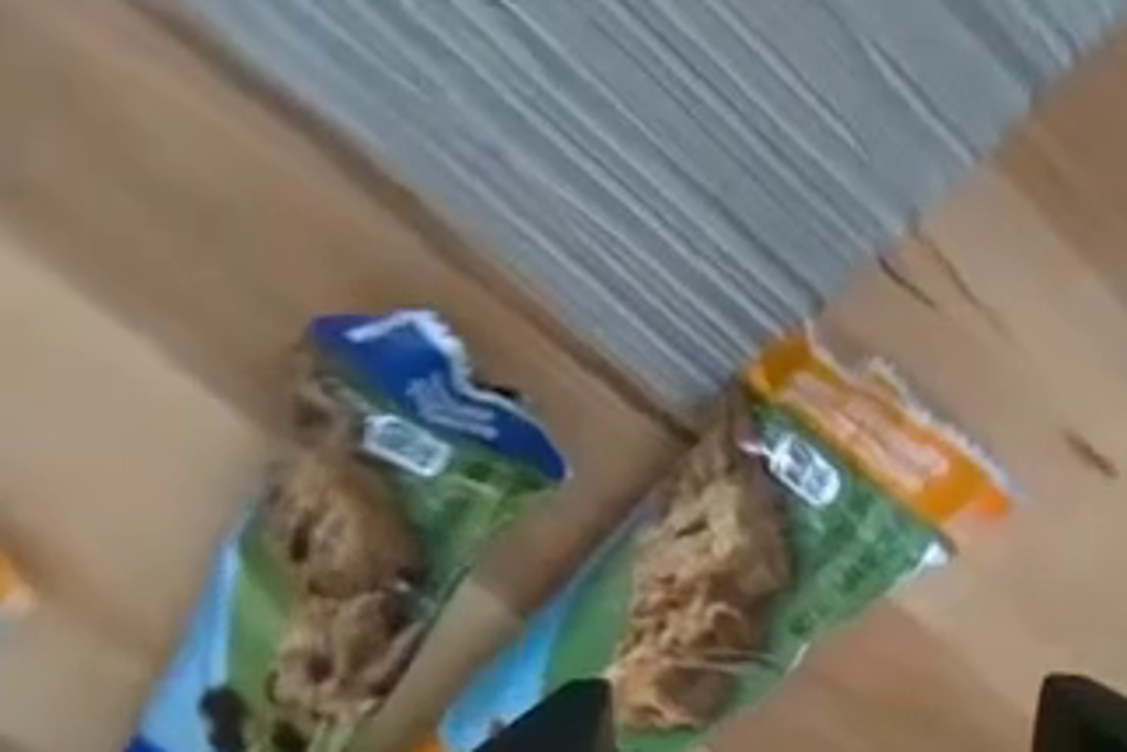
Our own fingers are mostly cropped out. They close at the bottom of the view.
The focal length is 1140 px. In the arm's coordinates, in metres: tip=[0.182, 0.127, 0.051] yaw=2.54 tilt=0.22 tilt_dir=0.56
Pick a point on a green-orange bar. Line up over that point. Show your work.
Green-orange bar: pixel (754, 578)
Where the gripper would land: (832, 421)
Error right in the image: about -0.011 m
Error up in the image: about -0.025 m
Image right, in the arm's axes = (cos(yaw), sin(yaw)) = (cos(2.54), sin(2.54)) = (-0.824, 0.566)
Image up, in the arm's axes = (-sin(yaw), cos(yaw)) = (-0.566, -0.824)
Move = error right * image right + error up * image up = -0.011 * (-0.824, 0.566) + (-0.025) * (-0.566, -0.824) = (0.023, 0.014) m
New position = tip + move = (0.182, 0.127) + (0.023, 0.014) = (0.205, 0.141) m
Length of the move = sqrt(0.023^2 + 0.014^2) = 0.027 m
Lined up already (within 0.02 m)? 0.027 >= 0.02, so no
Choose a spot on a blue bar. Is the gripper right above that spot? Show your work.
Blue bar: pixel (299, 599)
Where the gripper would land: (832, 421)
Error right in the image: about -0.079 m
Error up in the image: about -0.028 m
Image right, in the arm's axes = (cos(yaw), sin(yaw)) = (cos(2.54), sin(2.54)) = (-0.824, 0.566)
Image up, in the arm's axes = (-sin(yaw), cos(yaw)) = (-0.566, -0.824)
Move = error right * image right + error up * image up = -0.079 * (-0.824, 0.566) + (-0.028) * (-0.566, -0.824) = (0.081, -0.022) m
New position = tip + move = (0.182, 0.127) + (0.081, -0.022) = (0.263, 0.105) m
Length of the move = sqrt(0.081^2 + (-0.022)^2) = 0.084 m
Lined up (within 0.02 m)? 0.084 >= 0.02, so no
